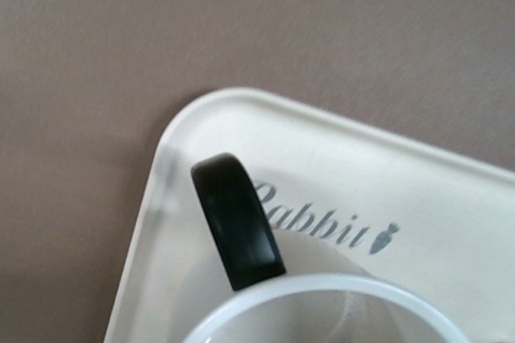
**Question:** Splitting the image down the middle and listing items per half, on which half's list, right or left, does the tray @ (x=484, y=240) appear?
**Answer:** right

**Question:** Relative to the tray @ (x=484, y=240), is the camera's pointing error a leftward one?
**Answer:** yes

